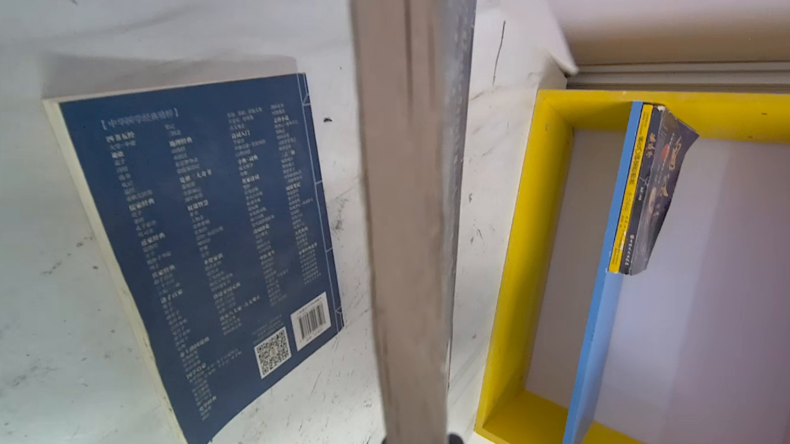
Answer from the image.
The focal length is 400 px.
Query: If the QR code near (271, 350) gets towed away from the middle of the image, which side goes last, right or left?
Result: Right
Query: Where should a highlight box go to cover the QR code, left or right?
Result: Left
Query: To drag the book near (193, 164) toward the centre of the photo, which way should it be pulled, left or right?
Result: Right
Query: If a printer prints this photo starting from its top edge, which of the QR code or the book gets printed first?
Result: The book
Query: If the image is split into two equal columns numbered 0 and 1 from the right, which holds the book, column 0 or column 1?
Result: Column 1
